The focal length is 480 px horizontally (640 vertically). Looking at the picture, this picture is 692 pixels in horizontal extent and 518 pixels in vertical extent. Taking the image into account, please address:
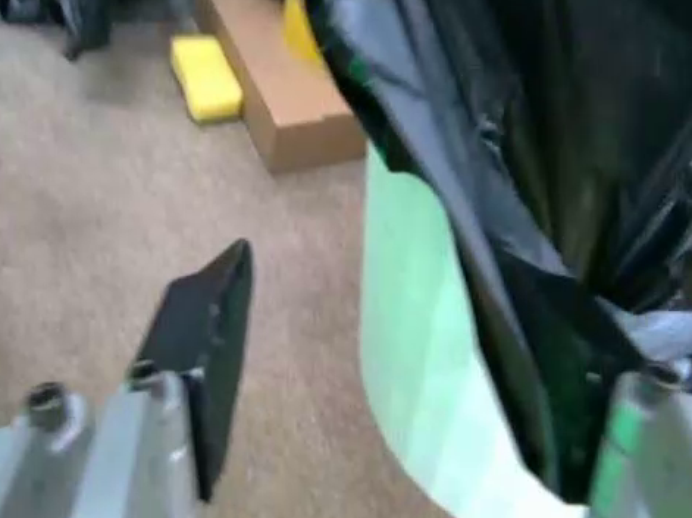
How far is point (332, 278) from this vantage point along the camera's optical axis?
54.7cm

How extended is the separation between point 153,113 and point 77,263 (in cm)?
20.0

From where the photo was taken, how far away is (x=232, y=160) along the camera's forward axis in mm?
588

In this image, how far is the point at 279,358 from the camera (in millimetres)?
465

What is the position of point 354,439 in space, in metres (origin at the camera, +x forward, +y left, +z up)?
(0.448, -0.007, -0.127)

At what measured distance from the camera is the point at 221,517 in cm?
36.8

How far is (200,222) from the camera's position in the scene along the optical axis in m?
0.520

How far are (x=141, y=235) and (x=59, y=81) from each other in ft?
0.688

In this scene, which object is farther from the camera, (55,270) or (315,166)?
(315,166)

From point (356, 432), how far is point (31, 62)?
1.660ft

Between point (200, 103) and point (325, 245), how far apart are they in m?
0.208

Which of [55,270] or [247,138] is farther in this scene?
[247,138]

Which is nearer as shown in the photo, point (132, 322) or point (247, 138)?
point (132, 322)

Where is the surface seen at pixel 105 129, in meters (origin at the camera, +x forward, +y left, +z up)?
(0.540, 0.284, 0.114)

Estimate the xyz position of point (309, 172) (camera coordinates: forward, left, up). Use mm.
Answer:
(631, 51, 86)

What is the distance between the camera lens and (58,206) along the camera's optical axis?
0.464 m

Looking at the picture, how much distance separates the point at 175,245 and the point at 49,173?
145 mm

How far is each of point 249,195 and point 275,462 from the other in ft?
0.836

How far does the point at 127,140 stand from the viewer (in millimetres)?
543

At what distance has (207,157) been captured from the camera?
57.5 centimetres

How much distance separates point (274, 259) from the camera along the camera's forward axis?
20.89 inches
